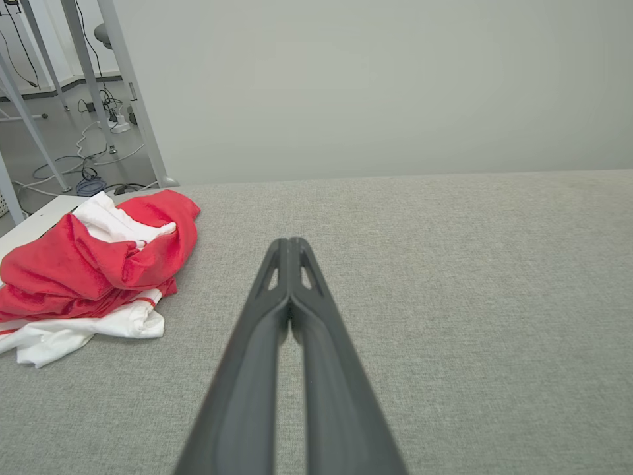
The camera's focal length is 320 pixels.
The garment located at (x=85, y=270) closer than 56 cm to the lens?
Yep.

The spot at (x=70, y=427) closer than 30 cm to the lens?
Yep.

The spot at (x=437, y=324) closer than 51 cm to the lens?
Yep.

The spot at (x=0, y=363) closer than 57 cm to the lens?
Yep.

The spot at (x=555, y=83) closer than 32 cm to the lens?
Nope.

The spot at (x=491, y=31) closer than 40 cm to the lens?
Nope.

